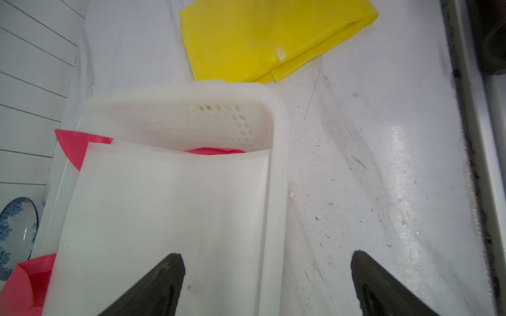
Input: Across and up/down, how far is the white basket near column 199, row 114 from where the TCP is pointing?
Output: Left by 5.9 cm, up by 4.5 cm.
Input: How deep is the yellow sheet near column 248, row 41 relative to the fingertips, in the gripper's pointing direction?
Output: 23.8 cm.
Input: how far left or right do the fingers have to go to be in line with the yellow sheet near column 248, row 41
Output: Left by 1.5 cm.
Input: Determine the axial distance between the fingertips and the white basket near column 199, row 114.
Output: 11.2 cm.
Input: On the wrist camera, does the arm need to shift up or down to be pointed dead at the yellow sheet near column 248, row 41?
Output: Up.
